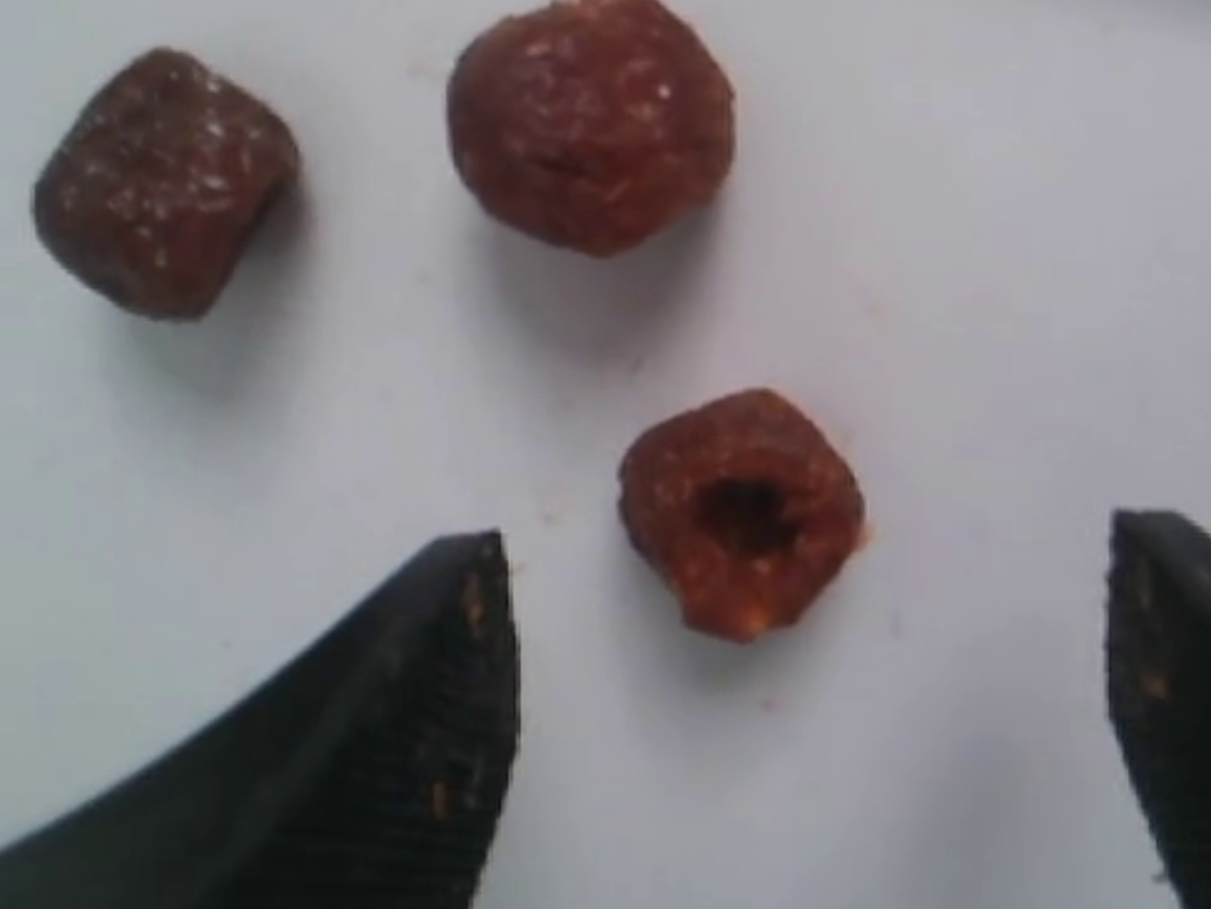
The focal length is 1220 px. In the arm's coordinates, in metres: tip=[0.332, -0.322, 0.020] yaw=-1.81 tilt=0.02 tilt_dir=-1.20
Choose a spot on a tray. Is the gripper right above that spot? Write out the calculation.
Tray: at (1159, 185)
Going straight down, the gripper lands at: (800, 532)
Error right in the picture ~ 0.040 m
Error up in the picture ~ 0.034 m
Picture right, in the arm's axes = (cos(yaw), sin(yaw)) = (cos(-1.81), sin(-1.81)) = (-0.237, -0.972)
Picture up, in the arm's axes = (-sin(yaw), cos(yaw)) = (0.972, -0.237)
Move = error right * picture right + error up * picture up = 0.040 * (-0.237, -0.972) + 0.034 * (0.972, -0.237) = (0.024, -0.047) m
Target = tip + move = (0.332, -0.322) + (0.024, -0.047) = (0.356, -0.369) m
Length of the move = sqrt(0.024**2 + (-0.047)**2) = 0.053 m
Lined up (within 0.02 m)? 0.053 >= 0.02, so no
